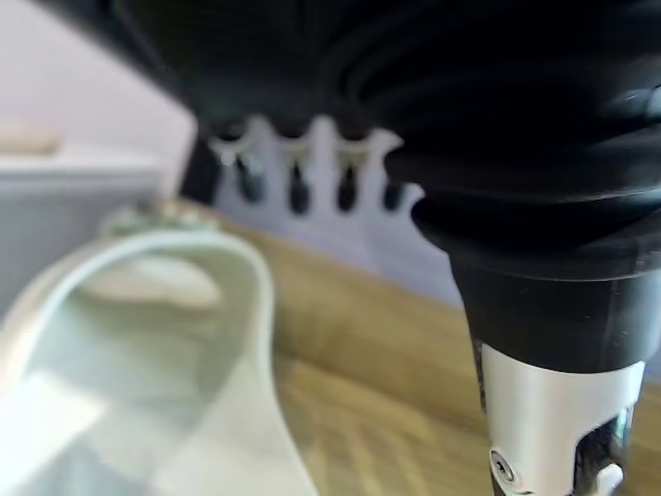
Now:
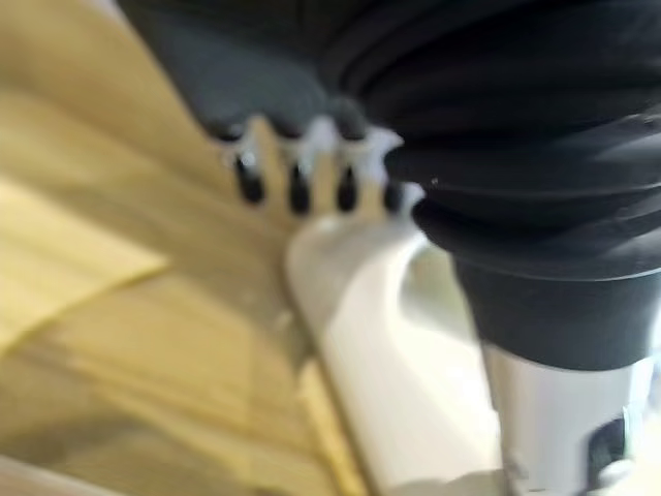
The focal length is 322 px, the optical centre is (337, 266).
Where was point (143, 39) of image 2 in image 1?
moved
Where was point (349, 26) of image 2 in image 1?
on the gripper
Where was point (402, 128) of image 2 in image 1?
on the gripper
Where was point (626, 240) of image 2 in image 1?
moved
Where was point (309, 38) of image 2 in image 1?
on the gripper
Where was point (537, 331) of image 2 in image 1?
on the gripper
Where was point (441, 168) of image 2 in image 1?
on the gripper
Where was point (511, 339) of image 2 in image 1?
on the gripper
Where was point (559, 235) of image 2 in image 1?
on the gripper
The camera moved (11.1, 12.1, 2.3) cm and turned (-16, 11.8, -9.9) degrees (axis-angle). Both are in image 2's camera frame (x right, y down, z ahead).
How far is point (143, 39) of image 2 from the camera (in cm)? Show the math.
In image 1: it moved, so can't triangulate
Estimated depth ≈ 7.5 cm
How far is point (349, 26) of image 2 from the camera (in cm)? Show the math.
In image 1: it moves with the camera, so can't triangulate
Estimated depth ≈ 6.0 cm
